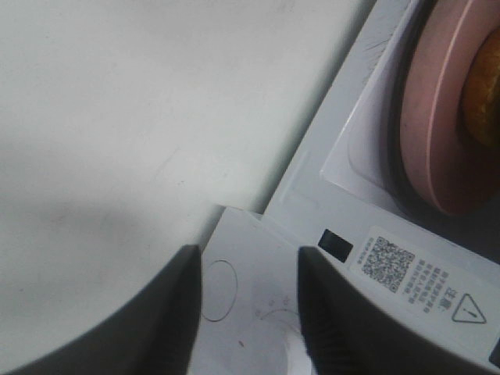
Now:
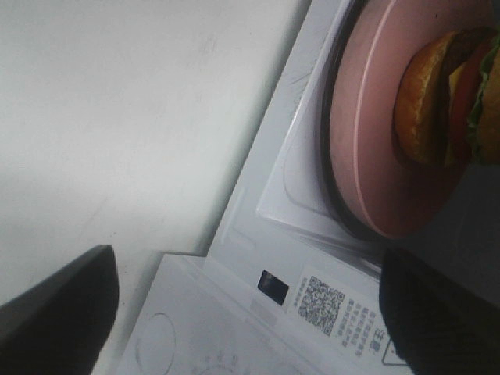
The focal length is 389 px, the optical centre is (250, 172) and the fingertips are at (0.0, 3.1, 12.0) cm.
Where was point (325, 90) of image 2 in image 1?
[402, 58]
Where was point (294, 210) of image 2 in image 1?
[354, 178]
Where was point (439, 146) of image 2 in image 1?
out of view
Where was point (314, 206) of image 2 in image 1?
[372, 177]
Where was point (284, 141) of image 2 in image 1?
[355, 106]
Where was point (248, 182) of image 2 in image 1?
[312, 145]
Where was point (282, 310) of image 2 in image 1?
[344, 267]
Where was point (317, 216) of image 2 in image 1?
[374, 187]
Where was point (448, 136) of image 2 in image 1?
out of view
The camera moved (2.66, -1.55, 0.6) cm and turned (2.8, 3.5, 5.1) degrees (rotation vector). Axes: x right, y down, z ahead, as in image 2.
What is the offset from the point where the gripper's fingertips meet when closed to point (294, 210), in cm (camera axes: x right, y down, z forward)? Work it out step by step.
In image 1: (354, 178)
Lens distortion: small
Corrected for the turn = (354, 178) rotated by (-2.8, -3.5, -5.1) degrees = (330, 189)
Shift in x = 330 - 294 = 36 px
Pixels from centre = 330 - 250 = 80 px
Depth = (focal length × move right - pixels from centre × move ahead) / shift = (389 × 2.66 - 80 × 0.6) / 36 = (1034.74 - 48) / 36 = 986.74 / 36 = 27.4 cm
Right of the camera = (x - centre x) × depth / focal length = (294 - 250) × 27.4 / 389 = 3.1 cm
Down from the camera = (y - centre y) × depth / focal length = (210 - 172) × 27.4 / 389 = 2.7 cm
Offset = (right, down, depth) - fingertips = (3.1, 2.7, 27.4) - (0.0, 3.1, 12.0) = (3.1, -0.4, 15.4) cm
Between the fingers? no
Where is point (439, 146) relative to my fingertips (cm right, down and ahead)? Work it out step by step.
In image 1: out of view, so can't triangulate
Depth ≈ 31.0 cm
Right of the camera ≈ 14.9 cm
Down from the camera ≈ -2.1 cm
Offset = (right, down, depth) - fingertips = (14.9, -2.1, 31.0) - (0.0, 3.1, 12.0) = (14.9, -5.2, 19.0) cm
Between the fingers? no
